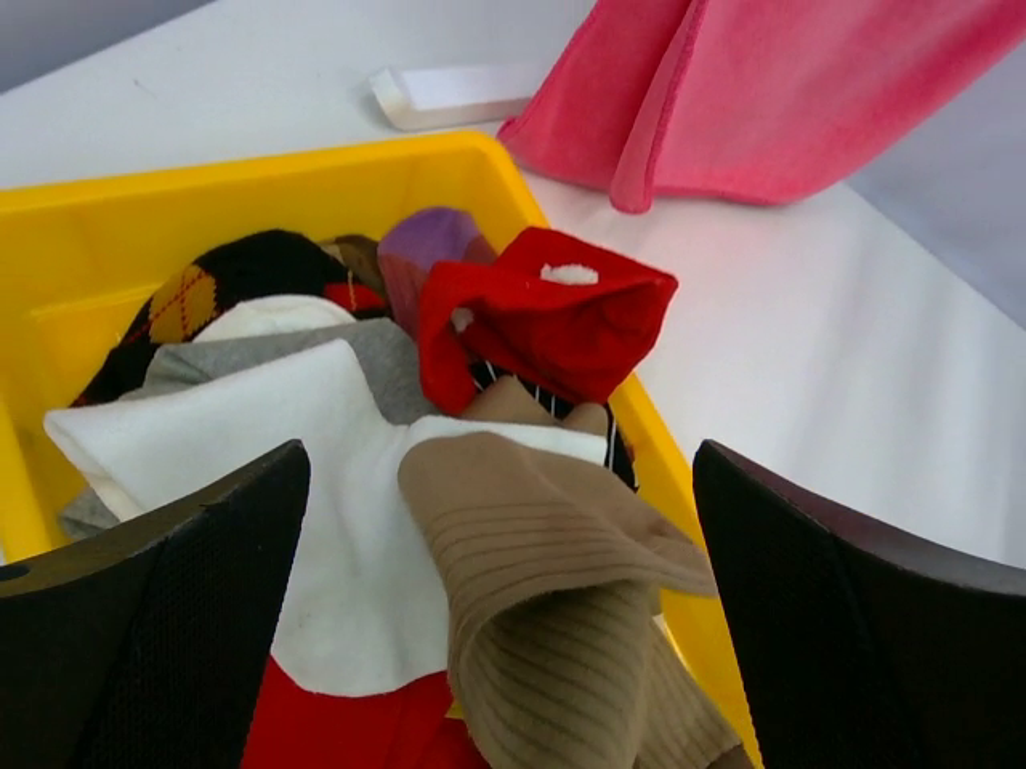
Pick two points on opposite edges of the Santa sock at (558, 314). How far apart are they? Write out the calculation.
Real size ≈ 9.4 cm
Edges: (420, 325), (665, 307)
Size in the image = √((665 - 420)² + (325 - 307)²) = 246 px
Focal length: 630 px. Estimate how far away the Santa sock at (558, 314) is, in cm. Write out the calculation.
Depth = focal length × real size / size in the image = 630 × 9.4 / 246 = 24.1 cm
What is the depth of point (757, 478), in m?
0.12
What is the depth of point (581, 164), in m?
0.39
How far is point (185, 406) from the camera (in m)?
0.20
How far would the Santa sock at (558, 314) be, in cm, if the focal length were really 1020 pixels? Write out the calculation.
Depth = focal length × real size / size in the image = 1020 × 9.4 / 246 = 39.0 cm
